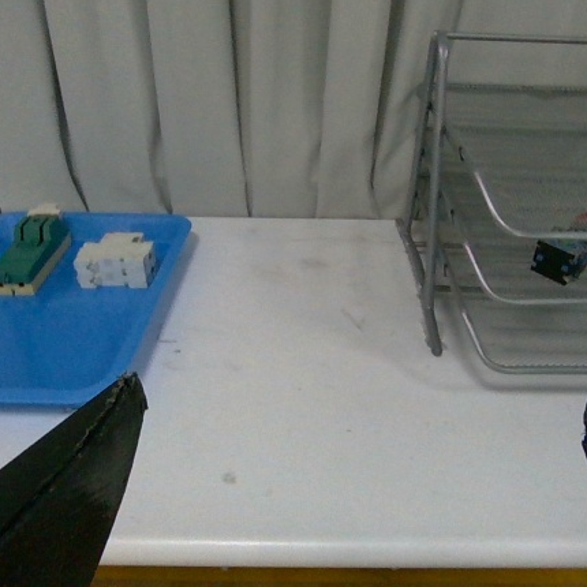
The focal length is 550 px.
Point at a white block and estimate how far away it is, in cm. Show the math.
Location: (118, 264)
Opposite edges: (75, 260), (154, 260)
Size in pixels = 154 − 75 = 79 px
True size ≈ 8.2 cm
Depth = focal length × true size / size in pixels = 550 × 8.2 / 79 = 57.1 cm
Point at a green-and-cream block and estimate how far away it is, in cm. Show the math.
Location: (29, 253)
Opposite edges: (11, 244), (50, 271)
Size in pixels = √((50 − 11)² + (271 − 244)²) = 47 px
True size ≈ 5.4 cm
Depth = focal length × true size / size in pixels = 550 × 5.4 / 47 = 63.2 cm
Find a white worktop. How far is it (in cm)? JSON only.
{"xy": [307, 384], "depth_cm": 47.5}
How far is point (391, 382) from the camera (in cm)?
47.8
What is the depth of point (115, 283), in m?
0.591
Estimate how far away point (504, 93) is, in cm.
64.9
